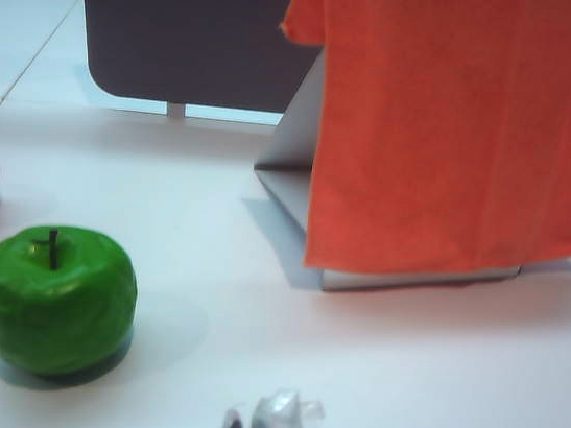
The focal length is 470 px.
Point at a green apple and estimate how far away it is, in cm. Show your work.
Location: (54, 289)
Endpoints: (54, 227), (54, 375)
Size in pixels = 375 − 227 = 148 px
Actual size ≈ 7.7 cm
Distance from the camera = focal length × actual size / size in pixels = 470 × 7.7 / 148 = 24.5 cm
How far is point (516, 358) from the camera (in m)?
0.34
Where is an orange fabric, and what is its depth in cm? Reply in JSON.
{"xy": [467, 151], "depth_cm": 35.6}
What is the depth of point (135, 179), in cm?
46.6
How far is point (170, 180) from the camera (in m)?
0.48
